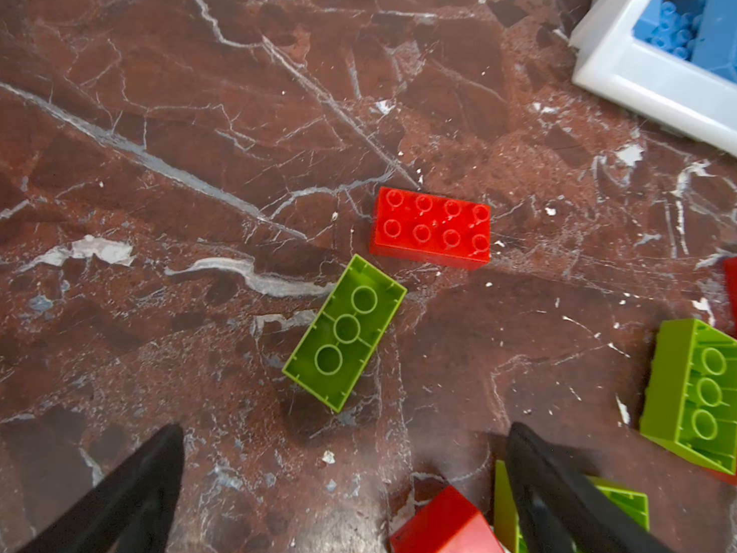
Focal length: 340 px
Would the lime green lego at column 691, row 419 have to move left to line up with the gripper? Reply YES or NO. YES
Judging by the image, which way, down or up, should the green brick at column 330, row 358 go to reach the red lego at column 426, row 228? up
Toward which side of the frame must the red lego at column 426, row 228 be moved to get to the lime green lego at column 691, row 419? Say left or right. right
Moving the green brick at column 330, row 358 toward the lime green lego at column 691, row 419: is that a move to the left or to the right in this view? right
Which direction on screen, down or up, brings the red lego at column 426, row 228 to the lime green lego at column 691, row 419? down
